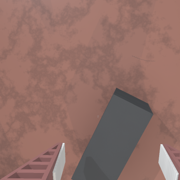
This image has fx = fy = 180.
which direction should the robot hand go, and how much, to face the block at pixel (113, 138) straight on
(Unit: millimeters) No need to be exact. right by 2; up by 2
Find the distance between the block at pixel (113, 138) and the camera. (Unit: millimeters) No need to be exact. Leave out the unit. 151
